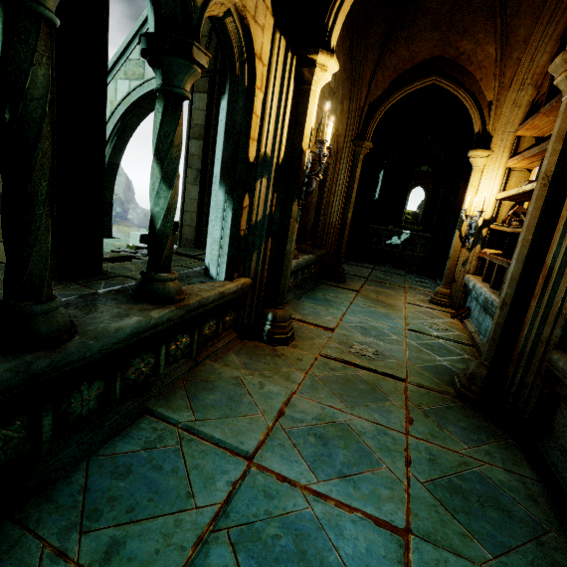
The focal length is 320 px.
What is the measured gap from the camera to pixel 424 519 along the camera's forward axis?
6.41 feet

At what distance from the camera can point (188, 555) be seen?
5.11 feet

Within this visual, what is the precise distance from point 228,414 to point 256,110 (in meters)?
2.80

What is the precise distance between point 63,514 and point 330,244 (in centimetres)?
660

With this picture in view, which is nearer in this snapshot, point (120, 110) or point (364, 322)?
point (364, 322)

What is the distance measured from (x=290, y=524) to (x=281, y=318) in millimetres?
2291

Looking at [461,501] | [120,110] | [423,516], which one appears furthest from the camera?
[120,110]

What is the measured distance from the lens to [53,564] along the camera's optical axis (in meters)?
1.43

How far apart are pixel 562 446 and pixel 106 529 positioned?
3.24m

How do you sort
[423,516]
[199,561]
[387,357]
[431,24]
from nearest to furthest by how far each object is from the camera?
1. [199,561]
2. [423,516]
3. [387,357]
4. [431,24]

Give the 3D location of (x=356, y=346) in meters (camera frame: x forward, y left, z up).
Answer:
(4.13, -0.93, -0.81)

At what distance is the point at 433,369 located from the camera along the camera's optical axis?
3.88m

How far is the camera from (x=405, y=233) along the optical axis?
19576 millimetres

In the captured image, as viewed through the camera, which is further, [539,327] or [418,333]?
[418,333]

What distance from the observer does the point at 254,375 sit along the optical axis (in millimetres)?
3181

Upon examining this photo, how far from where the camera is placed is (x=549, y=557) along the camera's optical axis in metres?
1.86

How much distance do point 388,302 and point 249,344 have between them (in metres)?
3.88

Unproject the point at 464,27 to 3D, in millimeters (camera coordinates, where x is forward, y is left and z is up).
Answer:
(5793, -3325, 4727)

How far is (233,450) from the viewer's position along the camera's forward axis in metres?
2.20

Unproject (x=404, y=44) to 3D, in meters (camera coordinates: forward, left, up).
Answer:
(6.19, -2.38, 4.72)

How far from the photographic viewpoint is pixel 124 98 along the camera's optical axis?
28.8 feet

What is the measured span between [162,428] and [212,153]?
24.9ft

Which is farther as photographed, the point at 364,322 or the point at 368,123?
the point at 368,123
